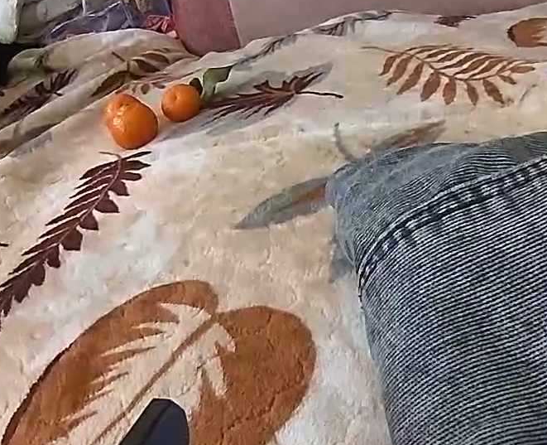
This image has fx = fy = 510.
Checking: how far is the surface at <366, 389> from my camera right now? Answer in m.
0.162 metres
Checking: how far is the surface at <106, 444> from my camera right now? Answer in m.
0.166 metres
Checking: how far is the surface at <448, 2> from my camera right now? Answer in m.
0.588 metres
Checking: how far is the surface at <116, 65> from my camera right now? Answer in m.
0.602 metres
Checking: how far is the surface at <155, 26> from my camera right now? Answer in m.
0.688 metres
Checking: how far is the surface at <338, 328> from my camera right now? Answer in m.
0.189 metres
